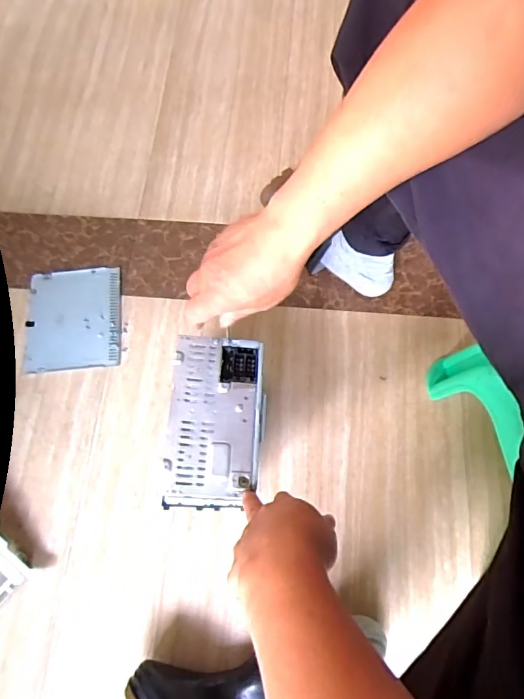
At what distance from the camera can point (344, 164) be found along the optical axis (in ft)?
1.027

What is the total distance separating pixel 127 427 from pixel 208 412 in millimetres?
255

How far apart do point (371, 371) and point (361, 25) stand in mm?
482

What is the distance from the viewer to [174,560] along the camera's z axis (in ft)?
2.101

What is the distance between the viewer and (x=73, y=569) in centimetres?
65.2

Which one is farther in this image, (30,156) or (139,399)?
(30,156)

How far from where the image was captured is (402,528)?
63.7cm

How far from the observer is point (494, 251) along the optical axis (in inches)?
14.97

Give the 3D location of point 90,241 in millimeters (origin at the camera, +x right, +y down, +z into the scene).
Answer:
(-310, -194, 809)

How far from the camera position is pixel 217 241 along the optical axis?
1.304 feet

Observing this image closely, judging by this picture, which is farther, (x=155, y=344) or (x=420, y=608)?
(x=155, y=344)

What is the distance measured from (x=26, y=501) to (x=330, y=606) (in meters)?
0.593

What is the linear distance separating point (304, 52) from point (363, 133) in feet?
2.597

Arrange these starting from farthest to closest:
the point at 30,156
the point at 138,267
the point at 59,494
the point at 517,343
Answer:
the point at 30,156
the point at 138,267
the point at 59,494
the point at 517,343

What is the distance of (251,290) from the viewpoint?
377mm

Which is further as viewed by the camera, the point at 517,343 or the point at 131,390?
the point at 131,390

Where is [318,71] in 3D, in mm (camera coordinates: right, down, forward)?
(115, -565, 915)

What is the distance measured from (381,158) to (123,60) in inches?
34.12

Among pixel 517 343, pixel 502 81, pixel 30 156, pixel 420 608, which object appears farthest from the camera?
pixel 30 156

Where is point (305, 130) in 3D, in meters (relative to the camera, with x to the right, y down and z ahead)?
(0.082, -0.415, 0.853)

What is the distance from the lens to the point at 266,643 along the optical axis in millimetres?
245

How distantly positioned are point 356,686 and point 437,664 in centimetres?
14.4

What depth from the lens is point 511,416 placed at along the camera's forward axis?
1.616ft
